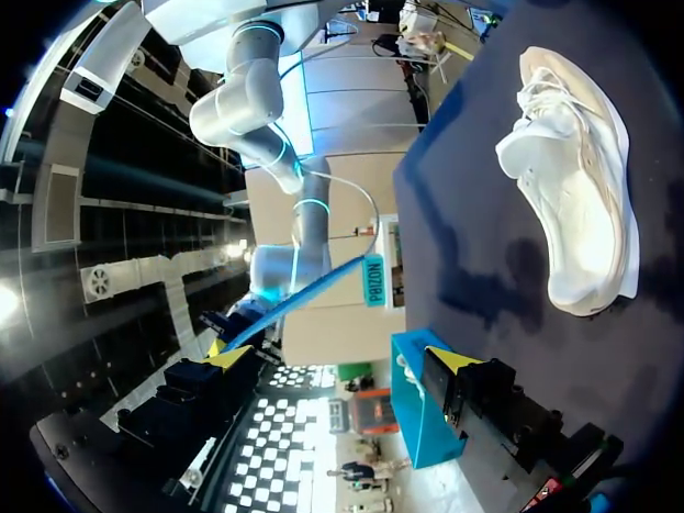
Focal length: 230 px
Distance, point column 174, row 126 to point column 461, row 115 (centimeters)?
It's about 643.1 centimeters.
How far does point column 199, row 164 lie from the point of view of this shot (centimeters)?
Approximately 504.4 centimeters.
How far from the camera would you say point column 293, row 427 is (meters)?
About 5.516 meters from the camera.
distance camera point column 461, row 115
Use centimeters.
Depth: 38.1 centimeters.
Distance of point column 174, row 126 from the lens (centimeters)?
Maybe 397.8 centimeters.
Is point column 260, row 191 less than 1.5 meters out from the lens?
nope
